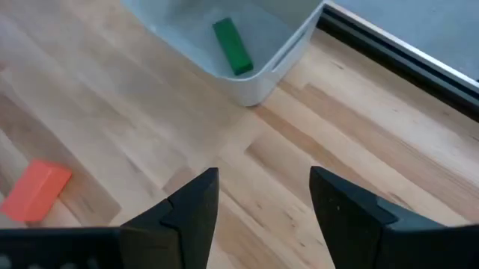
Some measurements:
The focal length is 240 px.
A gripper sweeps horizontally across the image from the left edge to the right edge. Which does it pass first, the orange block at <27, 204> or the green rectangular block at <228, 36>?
the orange block

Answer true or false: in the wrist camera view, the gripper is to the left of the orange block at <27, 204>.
false

